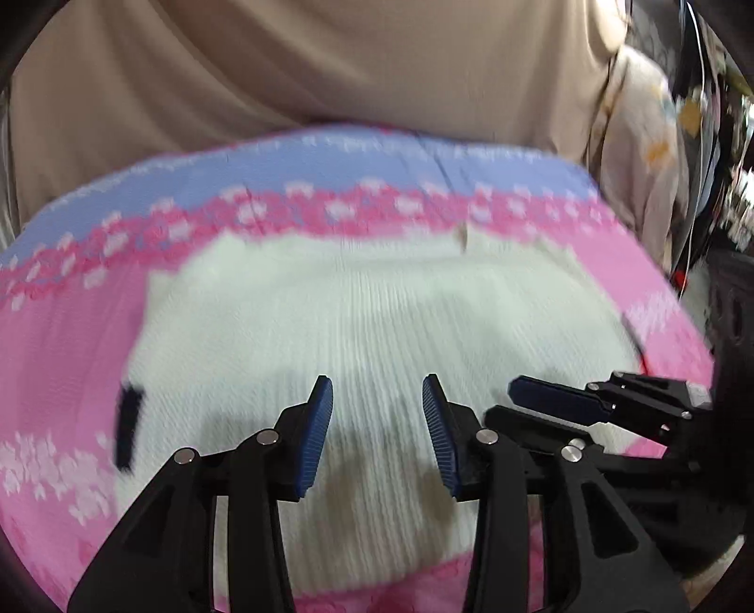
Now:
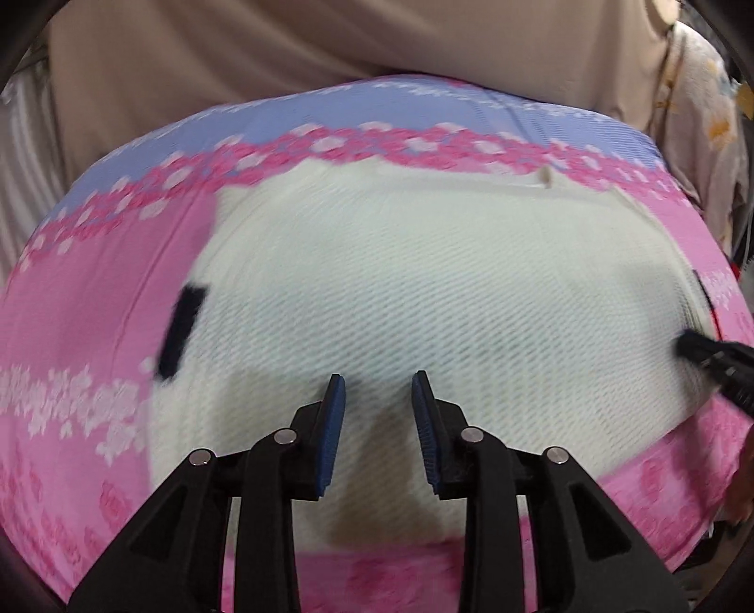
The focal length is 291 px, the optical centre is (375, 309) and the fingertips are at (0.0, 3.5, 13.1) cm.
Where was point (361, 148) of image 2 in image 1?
[281, 215]
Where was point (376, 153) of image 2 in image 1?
[296, 221]
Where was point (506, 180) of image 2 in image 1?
[422, 244]
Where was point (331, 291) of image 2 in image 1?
[263, 381]
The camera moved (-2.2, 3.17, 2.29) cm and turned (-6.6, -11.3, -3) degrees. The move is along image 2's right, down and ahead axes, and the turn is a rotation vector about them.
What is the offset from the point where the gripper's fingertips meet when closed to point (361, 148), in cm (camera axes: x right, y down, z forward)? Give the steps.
In image 1: (281, 215)
Lens distortion: too large to triangulate
Depth ≈ 28.4 cm
Right of the camera ≈ -1.6 cm
Down from the camera ≈ -17.7 cm
From the fingertips = (right, down, depth) - fingertips = (-1.6, -17.7, 28.4) - (0.0, 3.5, 13.1) = (-1.6, -21.2, 15.3) cm
Between the fingers? no
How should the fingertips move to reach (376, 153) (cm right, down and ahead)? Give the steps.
In image 1: (296, 221)
Lens distortion: too large to triangulate
Depth ≈ 27.8 cm
Right of the camera ≈ 0.1 cm
Down from the camera ≈ -16.6 cm
From the fingertips = (right, down, depth) - fingertips = (0.1, -16.6, 27.8) - (0.0, 3.5, 13.1) = (0.1, -20.1, 14.7) cm
Between the fingers? no
